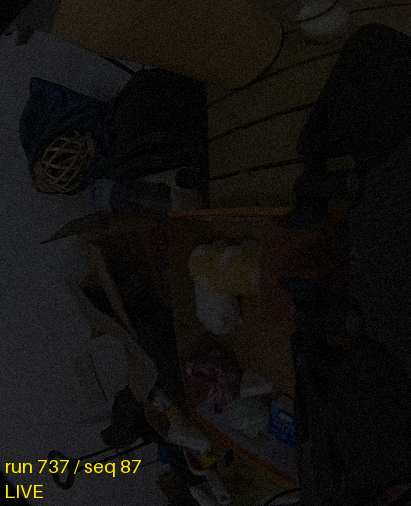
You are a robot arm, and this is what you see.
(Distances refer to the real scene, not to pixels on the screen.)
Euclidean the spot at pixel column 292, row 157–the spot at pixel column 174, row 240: 171 millimeters
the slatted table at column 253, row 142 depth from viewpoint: 259 millimeters
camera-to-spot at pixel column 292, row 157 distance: 225 millimeters
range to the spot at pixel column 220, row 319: 277 millimeters
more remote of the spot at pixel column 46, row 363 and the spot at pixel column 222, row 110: the spot at pixel column 46, row 363
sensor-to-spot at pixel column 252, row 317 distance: 295 millimeters
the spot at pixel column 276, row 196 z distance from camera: 248 millimeters
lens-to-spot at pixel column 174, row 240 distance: 291 millimeters
